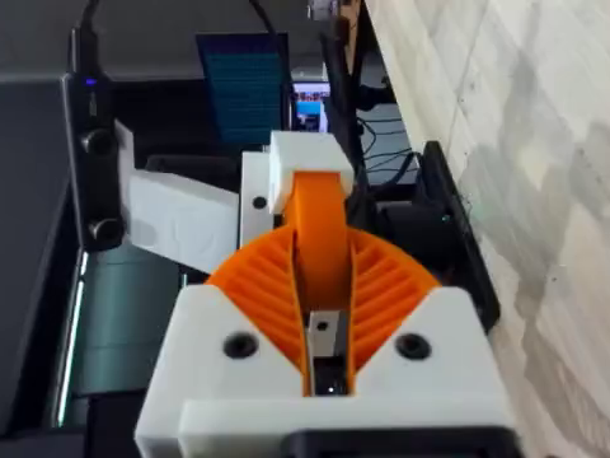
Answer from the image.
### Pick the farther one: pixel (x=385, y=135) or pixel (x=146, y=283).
Pixel (x=146, y=283).

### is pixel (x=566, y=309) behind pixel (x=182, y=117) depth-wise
No.

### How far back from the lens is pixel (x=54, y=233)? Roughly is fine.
Approx. 10ft.

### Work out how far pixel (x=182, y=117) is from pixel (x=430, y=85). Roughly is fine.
Approx. 11ft.

